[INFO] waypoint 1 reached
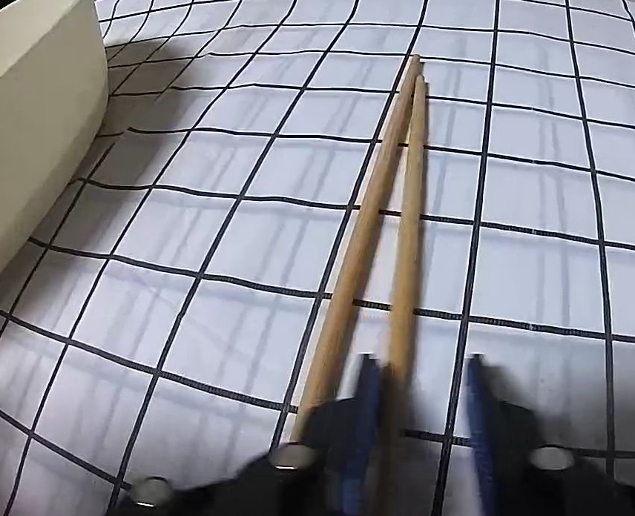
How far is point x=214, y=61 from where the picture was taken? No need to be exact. 262 mm
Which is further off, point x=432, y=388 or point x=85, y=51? Point x=85, y=51
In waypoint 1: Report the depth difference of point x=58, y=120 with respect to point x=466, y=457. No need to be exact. 73 mm
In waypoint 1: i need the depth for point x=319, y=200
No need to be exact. 173 mm
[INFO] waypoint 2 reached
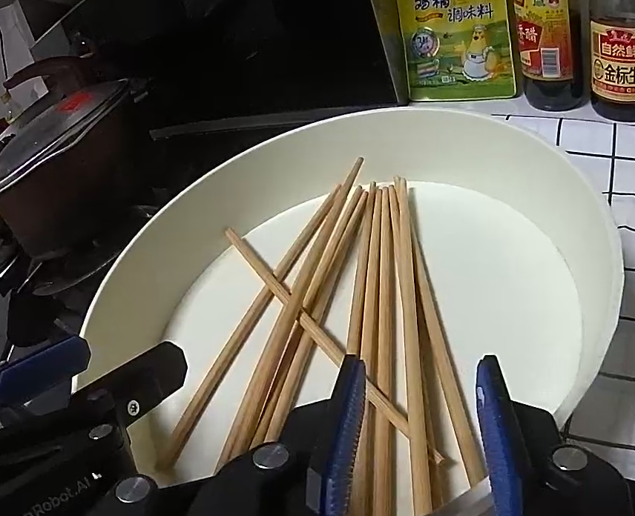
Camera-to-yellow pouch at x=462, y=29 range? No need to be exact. 426 mm
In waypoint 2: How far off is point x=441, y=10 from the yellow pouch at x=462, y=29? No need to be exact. 31 mm
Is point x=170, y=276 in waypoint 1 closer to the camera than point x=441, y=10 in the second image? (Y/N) Y
